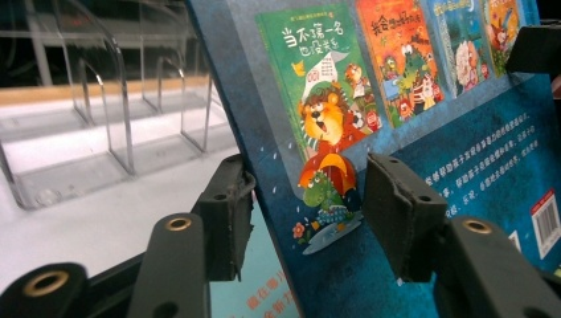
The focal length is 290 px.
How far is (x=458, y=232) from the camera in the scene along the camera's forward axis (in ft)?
0.212

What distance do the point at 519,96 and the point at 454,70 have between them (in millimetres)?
74

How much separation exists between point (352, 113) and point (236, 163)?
6.8cm

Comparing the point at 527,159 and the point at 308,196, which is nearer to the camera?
the point at 308,196

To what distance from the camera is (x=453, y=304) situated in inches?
2.50

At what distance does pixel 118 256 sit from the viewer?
0.215 m

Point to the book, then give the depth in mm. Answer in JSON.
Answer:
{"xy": [344, 100], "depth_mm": 134}

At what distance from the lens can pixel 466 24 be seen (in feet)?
0.601

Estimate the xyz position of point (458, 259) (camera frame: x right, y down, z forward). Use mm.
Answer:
(38, 21, 61)

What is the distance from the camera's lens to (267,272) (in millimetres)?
227

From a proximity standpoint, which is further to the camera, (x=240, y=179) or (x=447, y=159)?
(x=447, y=159)

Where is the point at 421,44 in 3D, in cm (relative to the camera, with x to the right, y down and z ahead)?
(8.0, -6.5, 16.2)

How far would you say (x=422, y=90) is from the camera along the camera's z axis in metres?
0.159

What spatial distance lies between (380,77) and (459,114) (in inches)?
2.60

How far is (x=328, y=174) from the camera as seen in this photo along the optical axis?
126mm

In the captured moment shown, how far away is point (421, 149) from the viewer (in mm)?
155

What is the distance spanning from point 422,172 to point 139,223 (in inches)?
9.00

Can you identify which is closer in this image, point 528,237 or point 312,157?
point 312,157
